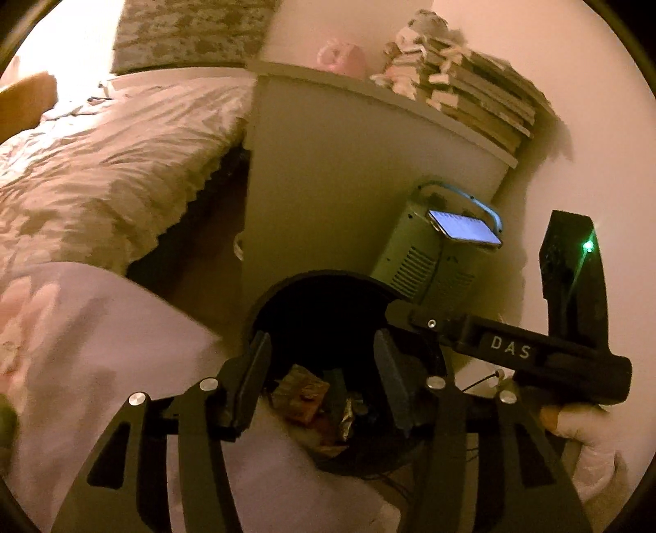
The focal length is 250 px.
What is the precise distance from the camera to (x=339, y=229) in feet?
1.828

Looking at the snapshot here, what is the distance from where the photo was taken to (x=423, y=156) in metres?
0.428

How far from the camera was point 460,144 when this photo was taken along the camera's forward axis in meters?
0.405

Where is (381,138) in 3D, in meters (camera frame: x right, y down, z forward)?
(0.109, -0.251, 0.409)

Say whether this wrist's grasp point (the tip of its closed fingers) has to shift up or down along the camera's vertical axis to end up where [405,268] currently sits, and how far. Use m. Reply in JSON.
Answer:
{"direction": "up", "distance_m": 0.047}

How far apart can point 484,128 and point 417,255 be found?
13.05 inches

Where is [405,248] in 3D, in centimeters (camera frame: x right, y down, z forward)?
(15.0, -4.7, 43.4)

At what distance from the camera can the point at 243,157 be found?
1379mm

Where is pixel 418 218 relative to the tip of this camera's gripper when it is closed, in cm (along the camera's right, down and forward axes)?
(16.3, -13.0, 26.6)

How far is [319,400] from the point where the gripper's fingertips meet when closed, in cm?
34.1

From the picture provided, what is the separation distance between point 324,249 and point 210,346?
1.509ft

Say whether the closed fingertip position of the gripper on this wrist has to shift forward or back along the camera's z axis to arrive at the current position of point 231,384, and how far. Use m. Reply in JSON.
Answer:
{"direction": "back", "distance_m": 0.053}

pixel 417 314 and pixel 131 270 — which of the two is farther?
pixel 131 270

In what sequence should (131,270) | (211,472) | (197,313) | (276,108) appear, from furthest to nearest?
1. (197,313)
2. (131,270)
3. (276,108)
4. (211,472)

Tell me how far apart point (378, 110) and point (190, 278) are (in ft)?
2.680

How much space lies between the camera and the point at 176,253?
0.689m

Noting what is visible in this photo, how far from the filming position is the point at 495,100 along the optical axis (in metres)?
0.329

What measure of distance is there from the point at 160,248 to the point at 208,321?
0.297m

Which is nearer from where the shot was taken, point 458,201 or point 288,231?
point 458,201

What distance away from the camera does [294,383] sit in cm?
44.0

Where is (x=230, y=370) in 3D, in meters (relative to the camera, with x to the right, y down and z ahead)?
(-0.034, 0.036, 0.086)

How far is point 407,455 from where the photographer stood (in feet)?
0.658

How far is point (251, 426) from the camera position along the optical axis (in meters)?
0.135

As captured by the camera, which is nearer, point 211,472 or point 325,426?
point 211,472

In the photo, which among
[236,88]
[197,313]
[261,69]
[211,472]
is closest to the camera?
[211,472]

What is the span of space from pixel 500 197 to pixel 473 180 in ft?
0.361

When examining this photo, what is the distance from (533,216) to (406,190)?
11.91 inches
